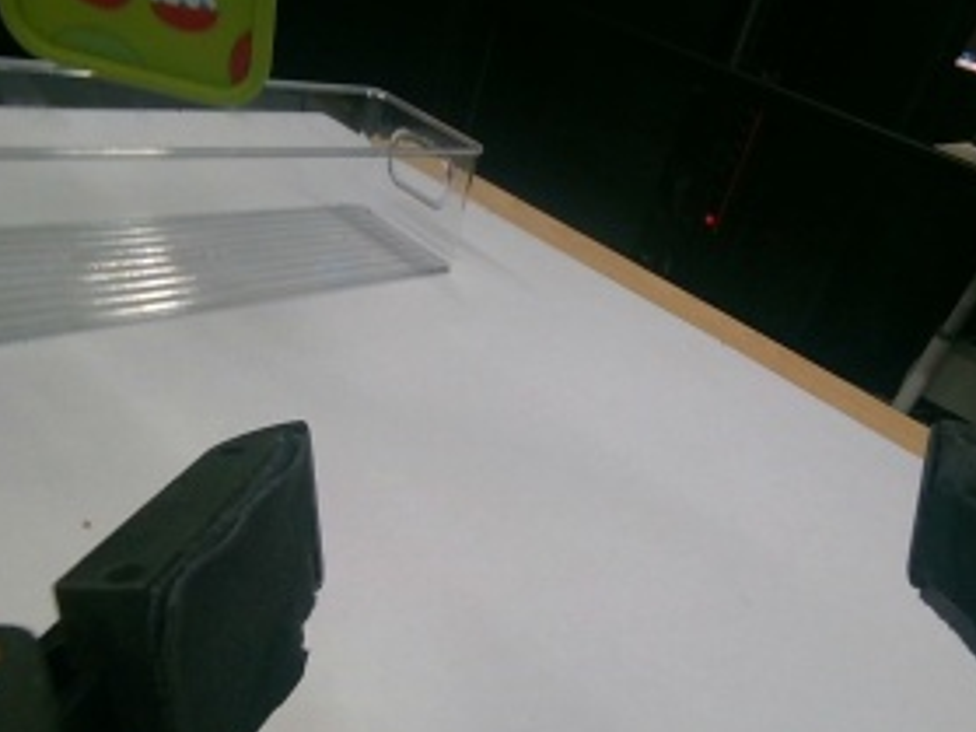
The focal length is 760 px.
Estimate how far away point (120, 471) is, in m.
0.247
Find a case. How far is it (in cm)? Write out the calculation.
Position in the image: (145, 29)
Edge pixels: (26, 49), (271, 49)
Size in pixels = 271 - 26 = 245 px
Real size: about 7.2 cm
Distance from the camera = focal length * real size / size in pixels = 760 * 7.2 / 245 = 22.3 cm
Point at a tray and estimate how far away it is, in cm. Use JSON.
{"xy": [159, 257], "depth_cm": 32.6}
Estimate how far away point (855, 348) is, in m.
1.739
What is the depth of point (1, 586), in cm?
20.2
